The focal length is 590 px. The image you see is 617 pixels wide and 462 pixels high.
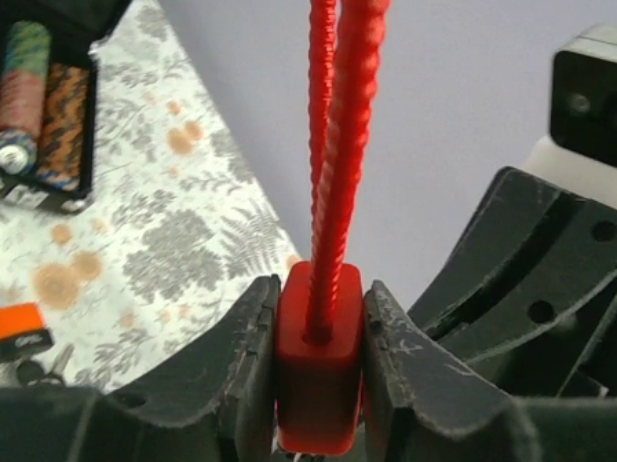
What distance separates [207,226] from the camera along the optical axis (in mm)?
748

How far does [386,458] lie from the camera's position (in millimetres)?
88

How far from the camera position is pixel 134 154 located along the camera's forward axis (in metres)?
0.702

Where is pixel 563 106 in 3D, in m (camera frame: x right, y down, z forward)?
(0.092, -0.045, 0.209)

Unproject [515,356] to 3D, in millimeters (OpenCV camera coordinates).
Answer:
(67, 41, 189)

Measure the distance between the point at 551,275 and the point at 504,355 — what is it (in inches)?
1.15

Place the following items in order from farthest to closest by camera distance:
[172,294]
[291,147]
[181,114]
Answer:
1. [291,147]
2. [181,114]
3. [172,294]

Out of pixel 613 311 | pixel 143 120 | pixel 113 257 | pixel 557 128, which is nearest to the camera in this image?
pixel 613 311

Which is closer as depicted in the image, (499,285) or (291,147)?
(499,285)

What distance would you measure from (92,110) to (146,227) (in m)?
0.139

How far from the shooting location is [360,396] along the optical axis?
0.124 meters

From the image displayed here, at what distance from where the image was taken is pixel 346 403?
12.0 centimetres

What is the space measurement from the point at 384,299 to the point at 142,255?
0.561m

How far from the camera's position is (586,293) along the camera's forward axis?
0.563 ft

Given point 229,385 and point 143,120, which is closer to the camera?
point 229,385

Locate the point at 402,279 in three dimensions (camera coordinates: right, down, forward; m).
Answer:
(0.136, 0.070, 0.849)

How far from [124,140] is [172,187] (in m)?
0.079

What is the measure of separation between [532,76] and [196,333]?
49.4cm

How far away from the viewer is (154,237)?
67.4 cm

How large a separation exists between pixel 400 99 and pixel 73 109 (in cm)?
40.2

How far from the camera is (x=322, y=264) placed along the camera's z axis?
0.348 ft

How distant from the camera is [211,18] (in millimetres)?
873

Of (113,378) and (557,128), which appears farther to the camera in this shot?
(113,378)
